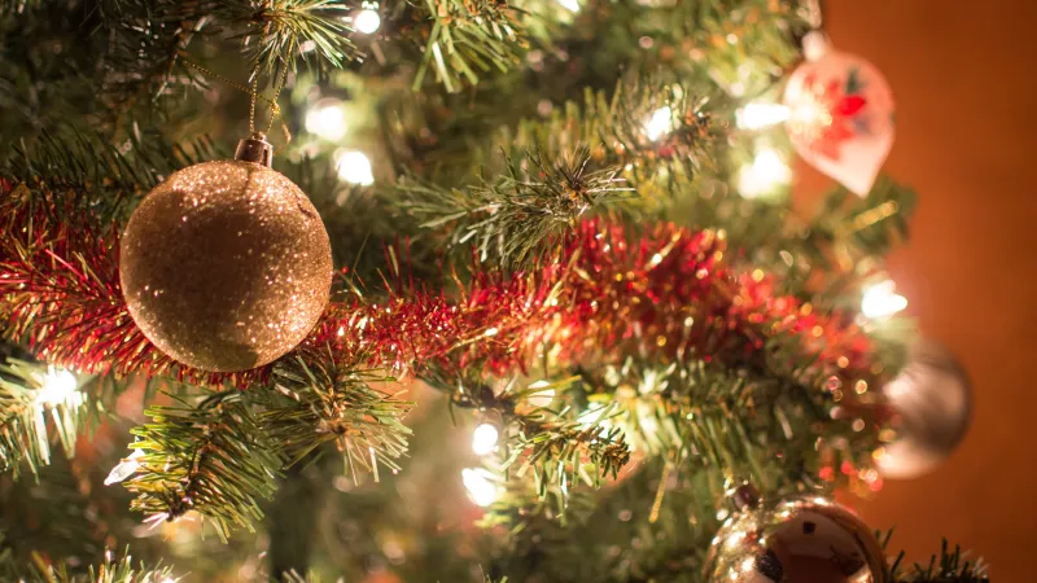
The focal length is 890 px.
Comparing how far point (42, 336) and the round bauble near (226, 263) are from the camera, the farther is point (42, 336).
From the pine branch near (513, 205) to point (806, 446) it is 16.3cm.
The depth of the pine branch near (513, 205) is 28.2cm.
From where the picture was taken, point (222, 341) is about 25.1cm away.
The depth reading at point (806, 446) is 35.5cm.
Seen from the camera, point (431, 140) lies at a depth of 41.7cm.
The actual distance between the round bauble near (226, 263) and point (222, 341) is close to 2.2cm.
